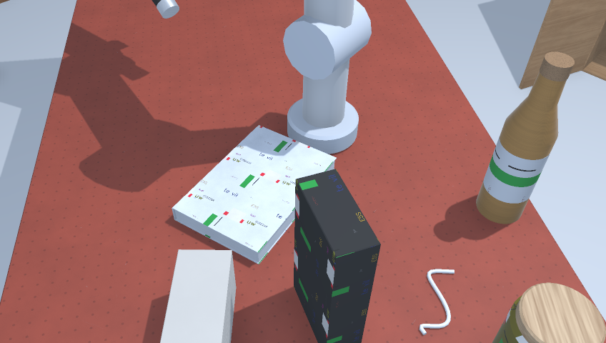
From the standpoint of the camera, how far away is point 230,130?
0.831 m

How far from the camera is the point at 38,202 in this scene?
0.720 m

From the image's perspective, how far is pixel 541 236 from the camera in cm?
69.8

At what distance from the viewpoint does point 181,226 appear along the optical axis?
2.283 ft

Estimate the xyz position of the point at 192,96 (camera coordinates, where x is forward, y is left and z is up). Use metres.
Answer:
(0.888, 0.180, 0.121)

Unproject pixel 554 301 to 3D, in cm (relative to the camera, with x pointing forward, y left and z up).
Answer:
(48.6, -22.4, -11.5)

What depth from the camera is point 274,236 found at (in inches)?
26.42

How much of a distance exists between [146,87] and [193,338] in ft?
1.696

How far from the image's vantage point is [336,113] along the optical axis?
776 millimetres

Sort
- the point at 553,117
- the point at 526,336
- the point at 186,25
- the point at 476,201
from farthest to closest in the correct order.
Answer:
the point at 186,25
the point at 476,201
the point at 553,117
the point at 526,336

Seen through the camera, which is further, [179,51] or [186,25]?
[186,25]

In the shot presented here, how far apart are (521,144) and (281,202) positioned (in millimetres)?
294

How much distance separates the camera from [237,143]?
0.811 m

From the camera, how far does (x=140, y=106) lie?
0.867 metres

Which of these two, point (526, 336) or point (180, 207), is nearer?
point (526, 336)

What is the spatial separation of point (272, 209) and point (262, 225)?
0.096 feet

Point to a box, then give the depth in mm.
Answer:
(332, 258), 457 mm

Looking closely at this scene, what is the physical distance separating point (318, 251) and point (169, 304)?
0.161 metres
